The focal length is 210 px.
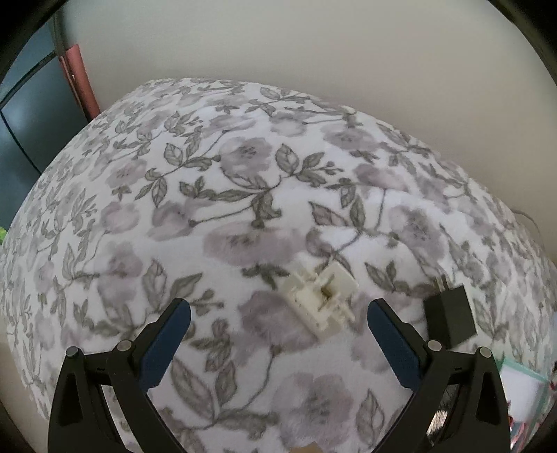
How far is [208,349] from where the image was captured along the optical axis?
0.464ft

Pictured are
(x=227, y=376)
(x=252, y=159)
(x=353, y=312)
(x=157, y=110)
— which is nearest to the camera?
(x=227, y=376)

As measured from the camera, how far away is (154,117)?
0.297 meters

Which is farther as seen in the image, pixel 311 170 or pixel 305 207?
pixel 311 170

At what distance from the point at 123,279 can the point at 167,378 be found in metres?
0.100

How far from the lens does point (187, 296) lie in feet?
0.521

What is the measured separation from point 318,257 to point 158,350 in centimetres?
13.7

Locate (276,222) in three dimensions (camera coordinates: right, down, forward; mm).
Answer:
(-1, -15, 192)

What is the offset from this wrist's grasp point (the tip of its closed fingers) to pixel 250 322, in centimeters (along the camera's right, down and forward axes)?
(-2.0, 2.8, 2.2)

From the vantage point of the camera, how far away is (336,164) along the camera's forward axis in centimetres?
22.8

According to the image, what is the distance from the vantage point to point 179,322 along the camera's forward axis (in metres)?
0.091

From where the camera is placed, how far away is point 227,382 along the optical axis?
0.428 feet

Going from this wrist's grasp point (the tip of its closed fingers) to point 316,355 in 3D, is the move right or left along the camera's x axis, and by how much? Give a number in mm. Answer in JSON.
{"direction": "right", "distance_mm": 30}

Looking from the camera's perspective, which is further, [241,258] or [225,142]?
[225,142]

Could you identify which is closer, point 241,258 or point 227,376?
point 227,376

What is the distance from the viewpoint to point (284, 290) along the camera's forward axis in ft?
0.523

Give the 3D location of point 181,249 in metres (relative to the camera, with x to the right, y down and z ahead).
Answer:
(-0.083, 0.009, 0.171)

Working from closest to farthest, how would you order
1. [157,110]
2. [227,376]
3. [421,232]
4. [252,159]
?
[227,376], [421,232], [252,159], [157,110]

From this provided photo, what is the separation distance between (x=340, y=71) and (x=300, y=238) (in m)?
0.312

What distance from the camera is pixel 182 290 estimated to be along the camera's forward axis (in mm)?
161

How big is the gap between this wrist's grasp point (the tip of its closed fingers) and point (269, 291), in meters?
0.035

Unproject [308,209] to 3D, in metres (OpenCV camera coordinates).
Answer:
(0.029, -0.028, 0.199)

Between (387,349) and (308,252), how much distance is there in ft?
0.348

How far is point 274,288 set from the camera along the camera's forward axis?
16.5 cm

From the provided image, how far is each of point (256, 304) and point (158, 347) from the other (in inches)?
3.79

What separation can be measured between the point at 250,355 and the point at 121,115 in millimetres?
527

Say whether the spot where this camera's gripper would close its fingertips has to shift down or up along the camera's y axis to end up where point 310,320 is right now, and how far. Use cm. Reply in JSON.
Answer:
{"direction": "down", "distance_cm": 2.6}
